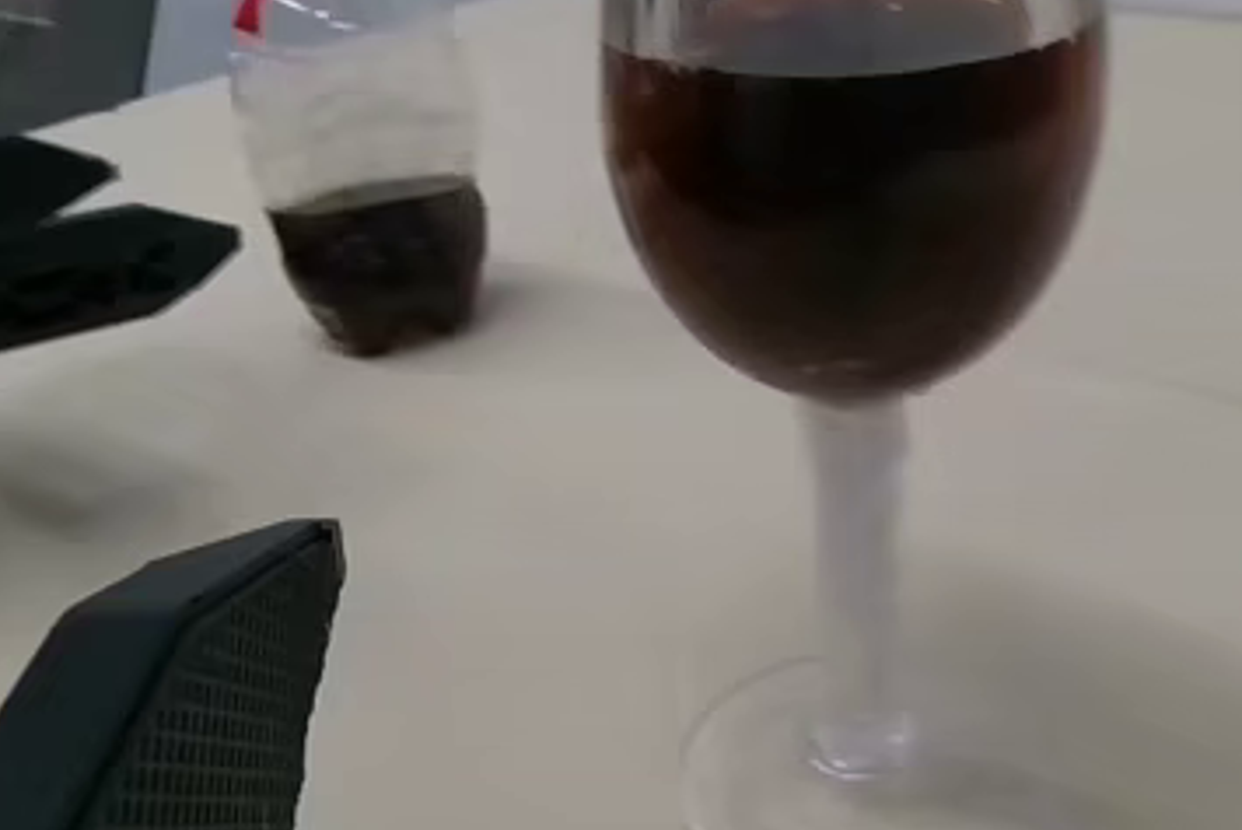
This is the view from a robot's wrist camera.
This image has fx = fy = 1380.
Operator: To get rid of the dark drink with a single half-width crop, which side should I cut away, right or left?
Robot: Left
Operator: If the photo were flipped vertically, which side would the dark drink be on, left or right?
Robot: Left
